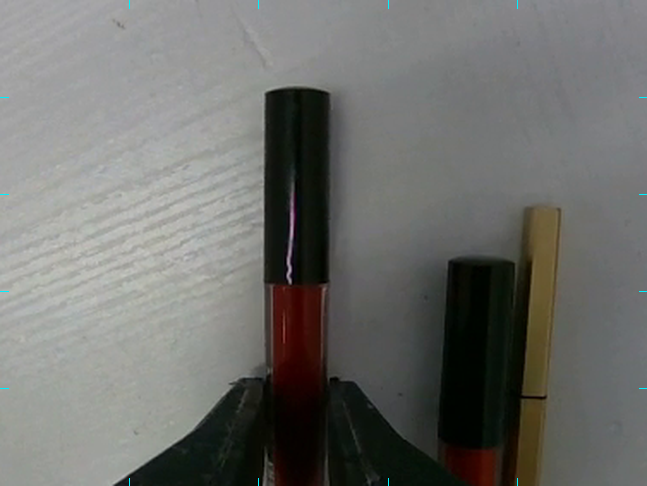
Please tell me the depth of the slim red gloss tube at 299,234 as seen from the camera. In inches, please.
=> 5.2 inches
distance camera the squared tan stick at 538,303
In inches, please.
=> 5.5 inches
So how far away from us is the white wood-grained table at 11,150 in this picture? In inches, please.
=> 5.7 inches
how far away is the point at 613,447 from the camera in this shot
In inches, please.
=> 5.8 inches
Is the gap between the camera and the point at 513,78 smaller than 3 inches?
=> No
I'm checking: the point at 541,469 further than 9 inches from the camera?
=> No
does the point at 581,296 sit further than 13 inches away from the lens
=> No
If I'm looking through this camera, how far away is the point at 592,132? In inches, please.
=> 5.6 inches
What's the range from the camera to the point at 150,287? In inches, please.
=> 5.7 inches
